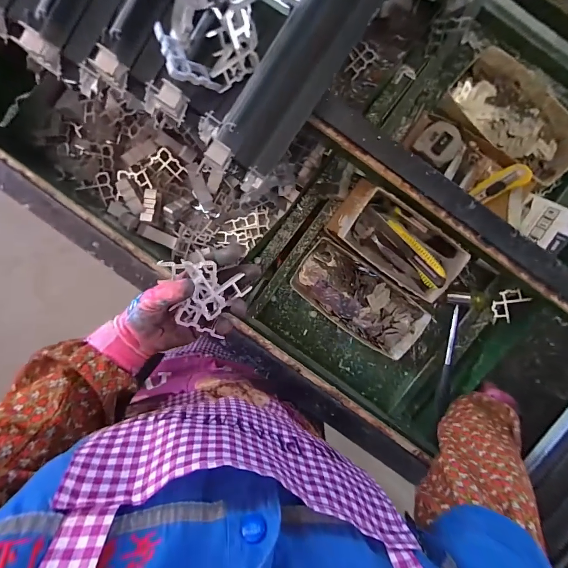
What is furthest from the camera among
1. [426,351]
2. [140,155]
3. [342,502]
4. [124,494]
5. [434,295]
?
[426,351]

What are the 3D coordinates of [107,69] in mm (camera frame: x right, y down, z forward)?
(-202, -247, 349)

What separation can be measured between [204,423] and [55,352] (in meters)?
0.182

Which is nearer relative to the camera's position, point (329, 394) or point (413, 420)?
point (329, 394)

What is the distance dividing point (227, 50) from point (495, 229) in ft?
1.358

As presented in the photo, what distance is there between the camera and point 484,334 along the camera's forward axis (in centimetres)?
60.9

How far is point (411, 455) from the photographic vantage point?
0.474m

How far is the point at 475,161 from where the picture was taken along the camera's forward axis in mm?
522

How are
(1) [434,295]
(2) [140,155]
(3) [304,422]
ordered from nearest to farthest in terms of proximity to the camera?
1. (3) [304,422]
2. (1) [434,295]
3. (2) [140,155]

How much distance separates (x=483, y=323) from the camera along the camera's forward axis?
607 mm

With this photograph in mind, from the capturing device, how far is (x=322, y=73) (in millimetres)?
370

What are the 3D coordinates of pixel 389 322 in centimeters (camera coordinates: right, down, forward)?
(19.8, 7.1, 60.8)

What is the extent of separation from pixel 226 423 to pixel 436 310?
49.9cm

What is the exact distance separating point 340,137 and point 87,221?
14.74 inches

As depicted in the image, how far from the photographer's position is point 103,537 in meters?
0.166

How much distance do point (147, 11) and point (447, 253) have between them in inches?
22.13

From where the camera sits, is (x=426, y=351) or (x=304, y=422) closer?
(x=304, y=422)

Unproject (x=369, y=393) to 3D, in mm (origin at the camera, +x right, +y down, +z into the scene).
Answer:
(167, 212, 638)

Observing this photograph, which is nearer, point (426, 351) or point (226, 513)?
point (226, 513)

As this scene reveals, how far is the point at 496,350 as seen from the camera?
57.5 cm

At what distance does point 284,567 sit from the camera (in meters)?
0.189

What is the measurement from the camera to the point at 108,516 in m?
0.174

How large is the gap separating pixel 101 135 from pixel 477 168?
665 mm
